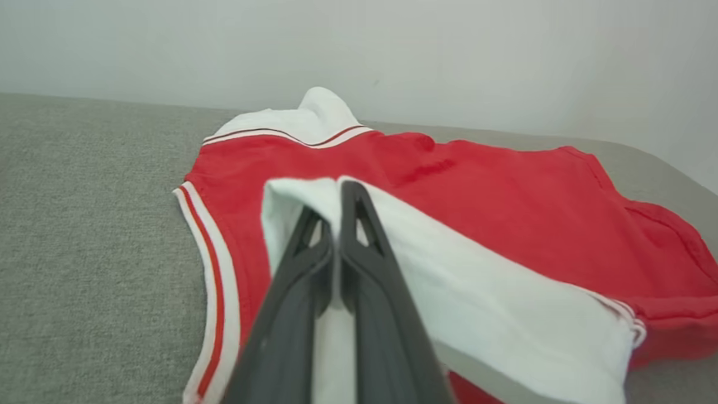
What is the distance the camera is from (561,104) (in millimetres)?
748

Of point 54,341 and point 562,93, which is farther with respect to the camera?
point 562,93

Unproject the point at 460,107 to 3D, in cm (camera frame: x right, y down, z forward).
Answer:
(16.7, -15.9, 67.3)

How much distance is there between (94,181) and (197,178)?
61 mm

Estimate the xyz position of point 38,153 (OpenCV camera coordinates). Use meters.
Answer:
(-0.211, -0.031, 0.246)

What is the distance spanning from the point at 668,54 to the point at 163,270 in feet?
3.090

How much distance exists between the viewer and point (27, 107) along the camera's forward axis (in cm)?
29.3

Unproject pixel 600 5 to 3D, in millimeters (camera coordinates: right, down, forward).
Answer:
(393, -319, 644)

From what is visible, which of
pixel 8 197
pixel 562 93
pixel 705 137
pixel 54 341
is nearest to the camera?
pixel 54 341

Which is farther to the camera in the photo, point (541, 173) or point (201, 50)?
point (201, 50)

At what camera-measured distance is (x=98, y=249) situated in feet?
0.653

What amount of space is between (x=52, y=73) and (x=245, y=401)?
0.539m

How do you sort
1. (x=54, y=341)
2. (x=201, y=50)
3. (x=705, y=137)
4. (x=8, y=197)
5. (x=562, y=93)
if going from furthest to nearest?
1. (x=705, y=137)
2. (x=562, y=93)
3. (x=201, y=50)
4. (x=8, y=197)
5. (x=54, y=341)

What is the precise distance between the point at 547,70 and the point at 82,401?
748mm

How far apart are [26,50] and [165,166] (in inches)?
12.45

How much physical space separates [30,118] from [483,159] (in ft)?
1.316

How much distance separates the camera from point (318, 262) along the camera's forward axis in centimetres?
7.9

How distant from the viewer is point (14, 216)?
0.200 m

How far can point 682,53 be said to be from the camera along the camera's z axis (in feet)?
2.554

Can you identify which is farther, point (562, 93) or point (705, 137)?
point (705, 137)

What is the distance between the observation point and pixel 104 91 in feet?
1.520

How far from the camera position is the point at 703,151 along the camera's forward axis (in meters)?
1.005

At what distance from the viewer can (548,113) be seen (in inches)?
29.51
